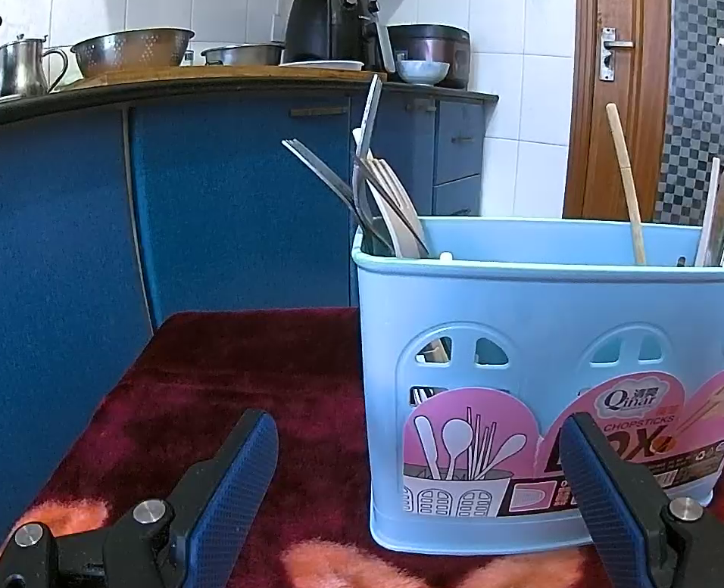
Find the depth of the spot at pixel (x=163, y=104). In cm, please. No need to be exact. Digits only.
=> 52
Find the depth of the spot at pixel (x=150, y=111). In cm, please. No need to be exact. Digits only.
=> 51
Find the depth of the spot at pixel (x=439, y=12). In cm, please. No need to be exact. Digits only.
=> 141
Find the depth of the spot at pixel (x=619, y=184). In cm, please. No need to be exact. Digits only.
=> 129
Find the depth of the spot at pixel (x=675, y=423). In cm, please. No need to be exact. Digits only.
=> 15
